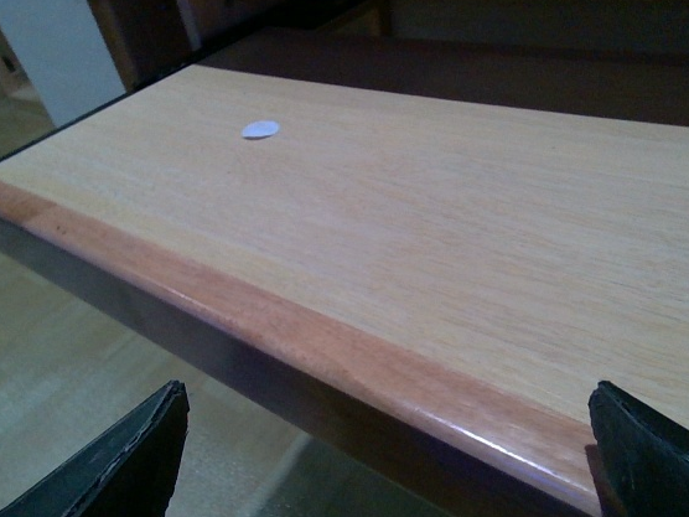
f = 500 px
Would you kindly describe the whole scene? A light wooden surface with a glossy reddish-brown edge fills most of the view, and a small white round item lies on it toward the far side. Two dark gripper fingers show at the bottom left and right, with a pale floor visible below the surface. The background is dim, with dark brown shapes and a pale bluish area at the upper left.
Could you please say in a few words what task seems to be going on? Possibly approaching an item on a table
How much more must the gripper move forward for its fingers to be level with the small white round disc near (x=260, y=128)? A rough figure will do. 0.26 metres
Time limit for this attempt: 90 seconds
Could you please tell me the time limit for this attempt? The time limit for this attempt is 90 seconds.
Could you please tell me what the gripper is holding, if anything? The gripper does not appear to be holding anything.
